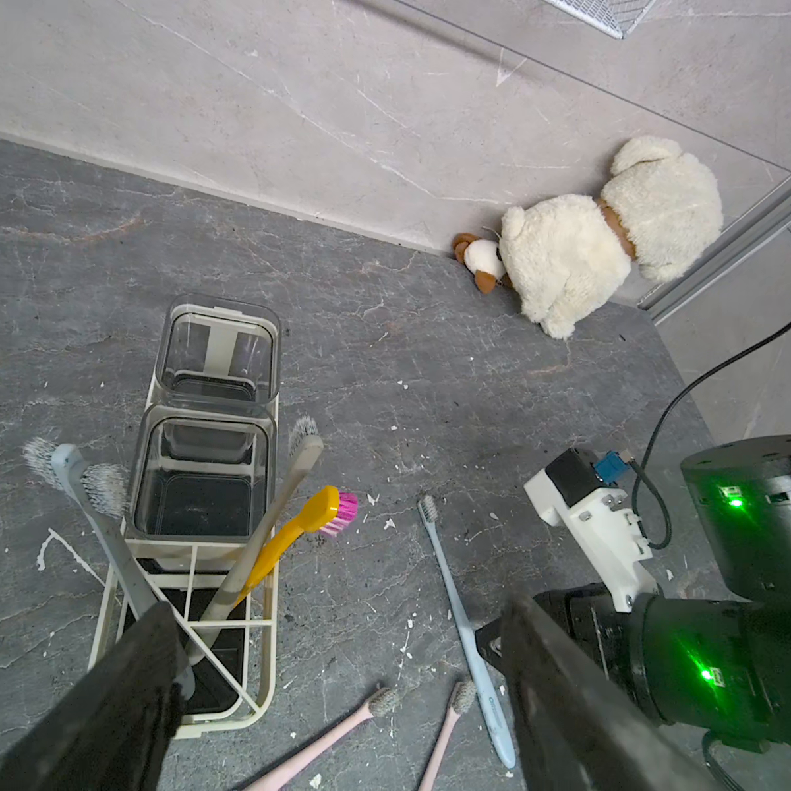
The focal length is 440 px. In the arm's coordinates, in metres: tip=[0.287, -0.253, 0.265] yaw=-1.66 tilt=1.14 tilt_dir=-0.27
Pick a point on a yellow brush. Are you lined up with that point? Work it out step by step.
Yellow brush: at (331, 509)
Spot straight below the gripper: (205, 695)
Error right in the image ≈ 0.019 m
Error up in the image ≈ 0.049 m
Image right, in the arm's axes = (cos(yaw), sin(yaw)) = (cos(-1.66), sin(-1.66)) = (-0.089, -0.996)
Image up, in the arm's axes = (-sin(yaw), cos(yaw)) = (0.996, -0.089)
Move = error right × image right + error up × image up = 0.019 × (-0.089, -0.996) + 0.049 × (0.996, -0.089) = (0.047, -0.023) m
New position = tip + move = (0.287, -0.253) + (0.047, -0.023) = (0.334, -0.276) m
Distance to move = √(0.047² + (-0.023)²) = 0.052 m
Lined up (within 0.02 m)? 0.052 ≥ 0.02, so no
